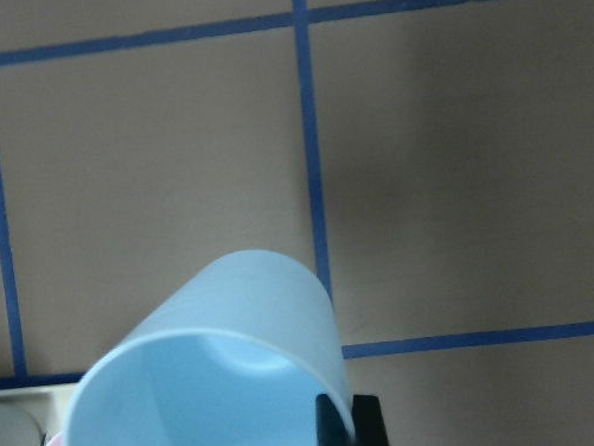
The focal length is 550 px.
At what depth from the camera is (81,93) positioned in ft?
1.347

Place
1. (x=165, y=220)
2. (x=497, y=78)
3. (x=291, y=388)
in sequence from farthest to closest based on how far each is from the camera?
1. (x=165, y=220)
2. (x=497, y=78)
3. (x=291, y=388)

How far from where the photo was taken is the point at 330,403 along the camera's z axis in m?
0.148

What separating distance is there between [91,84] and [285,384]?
0.296 m

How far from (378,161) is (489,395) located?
0.622ft

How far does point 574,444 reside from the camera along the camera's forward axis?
0.395 metres

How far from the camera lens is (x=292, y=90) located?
39.7 cm

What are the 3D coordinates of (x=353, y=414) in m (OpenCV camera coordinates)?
(0.015, 0.050, 0.143)

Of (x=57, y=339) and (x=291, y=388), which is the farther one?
(x=57, y=339)

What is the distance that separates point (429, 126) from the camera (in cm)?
39.1

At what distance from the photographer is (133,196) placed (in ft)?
1.352

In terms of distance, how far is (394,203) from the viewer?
396 millimetres

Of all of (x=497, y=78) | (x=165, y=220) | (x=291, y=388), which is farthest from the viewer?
(x=165, y=220)

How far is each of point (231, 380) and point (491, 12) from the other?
1.026 feet

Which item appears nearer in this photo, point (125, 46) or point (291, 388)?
point (291, 388)

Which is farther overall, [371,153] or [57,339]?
[57,339]

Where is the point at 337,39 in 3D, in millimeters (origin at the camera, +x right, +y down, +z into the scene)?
(29, -130, 392)

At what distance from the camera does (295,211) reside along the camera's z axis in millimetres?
403

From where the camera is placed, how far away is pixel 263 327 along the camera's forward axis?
0.144m

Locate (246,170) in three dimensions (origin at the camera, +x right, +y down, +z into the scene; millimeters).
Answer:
(-37, -39, 404)

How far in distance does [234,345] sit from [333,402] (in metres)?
0.077

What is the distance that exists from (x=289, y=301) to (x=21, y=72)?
0.345 meters

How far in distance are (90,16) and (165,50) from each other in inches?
2.39
